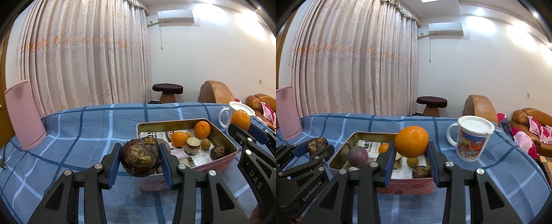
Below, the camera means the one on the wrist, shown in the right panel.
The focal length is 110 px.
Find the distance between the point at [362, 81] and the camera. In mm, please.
Roughly 1264 mm.
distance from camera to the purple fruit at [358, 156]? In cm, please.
Roughly 18.7 cm.
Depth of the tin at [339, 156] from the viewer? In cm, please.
18.4 cm.
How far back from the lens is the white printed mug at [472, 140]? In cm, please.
20.2 cm, roughly.
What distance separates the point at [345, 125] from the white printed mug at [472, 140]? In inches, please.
About 15.3 in, straight-line.
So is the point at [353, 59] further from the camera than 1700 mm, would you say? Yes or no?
No
